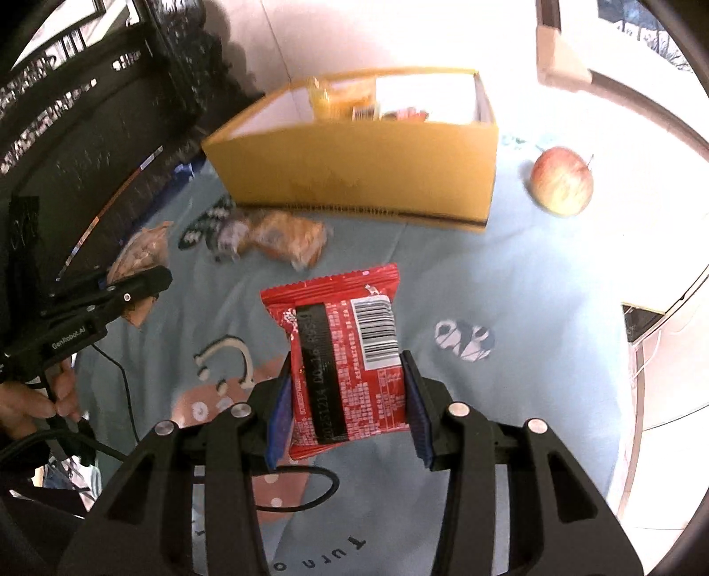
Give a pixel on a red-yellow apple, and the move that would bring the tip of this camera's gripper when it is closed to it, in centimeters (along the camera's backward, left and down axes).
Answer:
(563,182), offset (-7.0, -21.5, -14.6)

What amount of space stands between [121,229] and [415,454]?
533mm

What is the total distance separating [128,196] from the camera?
355 mm

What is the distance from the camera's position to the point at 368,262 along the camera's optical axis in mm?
265

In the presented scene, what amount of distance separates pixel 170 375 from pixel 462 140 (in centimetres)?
35.8

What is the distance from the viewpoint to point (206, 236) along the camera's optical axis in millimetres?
359

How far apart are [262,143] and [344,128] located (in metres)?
0.10

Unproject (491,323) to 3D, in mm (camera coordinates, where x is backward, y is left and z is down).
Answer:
(-202, -115, 28)

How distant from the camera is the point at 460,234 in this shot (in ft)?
0.85

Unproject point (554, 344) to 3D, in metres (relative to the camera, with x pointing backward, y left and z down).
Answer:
(-0.174, -0.165, 0.044)

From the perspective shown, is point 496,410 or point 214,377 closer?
point 496,410

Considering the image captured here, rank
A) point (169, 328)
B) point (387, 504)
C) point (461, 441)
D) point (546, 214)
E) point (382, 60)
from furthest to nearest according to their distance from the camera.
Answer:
point (382, 60) > point (169, 328) > point (546, 214) > point (387, 504) > point (461, 441)

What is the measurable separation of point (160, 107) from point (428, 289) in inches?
24.05

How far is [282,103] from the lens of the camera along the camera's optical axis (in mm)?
375

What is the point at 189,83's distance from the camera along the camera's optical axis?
38.0cm

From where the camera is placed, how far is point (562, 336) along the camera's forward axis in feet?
0.57

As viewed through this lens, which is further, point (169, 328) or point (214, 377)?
point (169, 328)

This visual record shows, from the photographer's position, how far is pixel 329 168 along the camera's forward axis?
0.25 m

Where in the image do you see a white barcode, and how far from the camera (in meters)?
(376, 333), 0.106 meters
